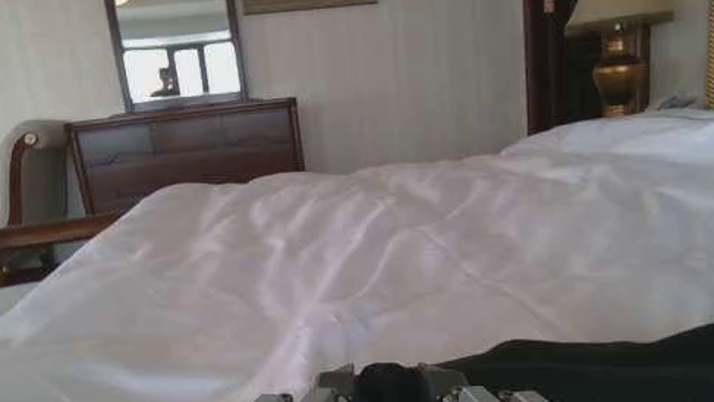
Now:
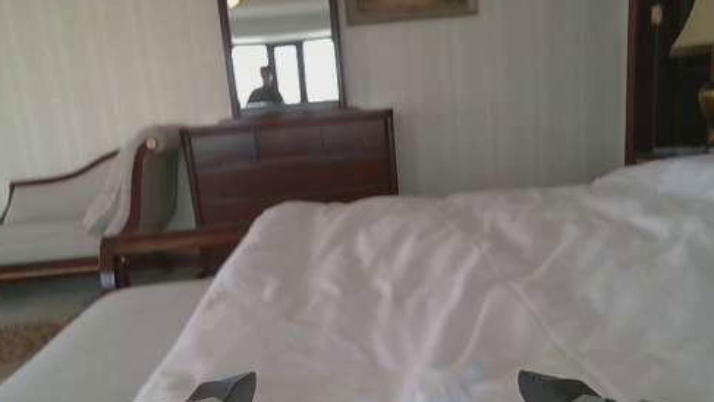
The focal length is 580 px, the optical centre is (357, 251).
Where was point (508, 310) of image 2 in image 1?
[415, 249]
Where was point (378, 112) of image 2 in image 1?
[281, 101]
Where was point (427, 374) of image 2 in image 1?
[316, 309]
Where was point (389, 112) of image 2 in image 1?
[292, 101]
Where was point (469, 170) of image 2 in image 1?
[379, 161]
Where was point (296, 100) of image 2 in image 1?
[196, 95]
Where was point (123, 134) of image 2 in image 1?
out of view
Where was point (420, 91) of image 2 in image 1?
[324, 82]
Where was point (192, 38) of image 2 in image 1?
[75, 28]
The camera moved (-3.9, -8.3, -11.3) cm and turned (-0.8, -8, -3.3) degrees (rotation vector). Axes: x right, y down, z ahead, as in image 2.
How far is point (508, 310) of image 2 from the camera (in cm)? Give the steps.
Match in image 1: (415, 249)
Lens distortion: small
Corrected for the turn = (415, 249) rotated by (0.8, 8, 3.3) degrees = (499, 247)
Parallax in y = 247 - 310 = -63 px
Pixels from centre = 247 - 251 = -4 px
Depth = (focal length × move down - pixels from centre × move ahead) / parallax = (580 × (-8.3) - (-4) × (-11.3)) / (-63) = (-4814 - 45.2) / (-63) = -4859.2 / (-63) = 77.1 cm
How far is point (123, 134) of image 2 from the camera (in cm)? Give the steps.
Match in image 1: out of view, so can't triangulate
Depth ≈ 357.5 cm
